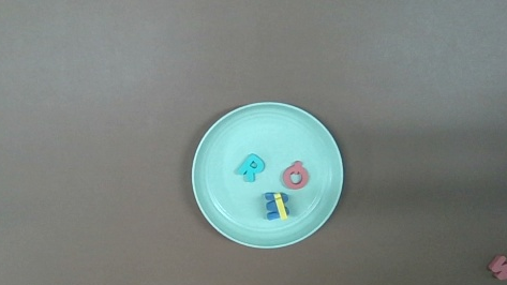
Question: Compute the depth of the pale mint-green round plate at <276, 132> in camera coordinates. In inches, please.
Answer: ~22 inches

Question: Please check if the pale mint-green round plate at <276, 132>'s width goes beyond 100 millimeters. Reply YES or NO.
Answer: YES

